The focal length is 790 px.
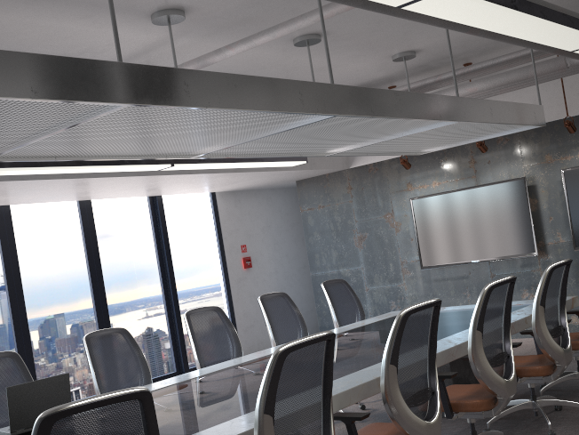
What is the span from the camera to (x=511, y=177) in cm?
967

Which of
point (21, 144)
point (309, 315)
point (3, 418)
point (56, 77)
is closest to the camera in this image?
point (56, 77)

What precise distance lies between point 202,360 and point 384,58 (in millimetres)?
3791

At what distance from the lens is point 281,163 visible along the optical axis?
8.39 metres

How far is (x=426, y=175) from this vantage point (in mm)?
10416

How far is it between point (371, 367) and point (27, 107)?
8.17 feet

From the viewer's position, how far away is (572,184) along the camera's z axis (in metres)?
9.08

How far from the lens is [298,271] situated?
12.9 meters

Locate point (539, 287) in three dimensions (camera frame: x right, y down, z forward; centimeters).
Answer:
(170, 48, 535)

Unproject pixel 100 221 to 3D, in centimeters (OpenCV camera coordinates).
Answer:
(-244, 6, 1019)

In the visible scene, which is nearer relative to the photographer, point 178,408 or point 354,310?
point 178,408

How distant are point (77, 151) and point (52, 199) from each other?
4624mm

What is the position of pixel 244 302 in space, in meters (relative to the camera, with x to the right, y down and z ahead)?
(-0.68, 1.28, 11.85)

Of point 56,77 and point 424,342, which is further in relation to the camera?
point 424,342

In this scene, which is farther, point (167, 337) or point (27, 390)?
point (167, 337)

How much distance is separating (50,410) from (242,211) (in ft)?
31.9

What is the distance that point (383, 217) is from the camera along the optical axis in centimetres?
1089

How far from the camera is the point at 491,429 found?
18.8ft

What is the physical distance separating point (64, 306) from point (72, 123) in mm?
6168

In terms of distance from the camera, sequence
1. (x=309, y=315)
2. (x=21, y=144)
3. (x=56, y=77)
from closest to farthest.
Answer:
(x=56, y=77) < (x=21, y=144) < (x=309, y=315)

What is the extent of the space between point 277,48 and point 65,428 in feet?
17.1

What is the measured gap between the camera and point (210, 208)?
11652 millimetres

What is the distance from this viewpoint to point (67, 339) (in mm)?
9554
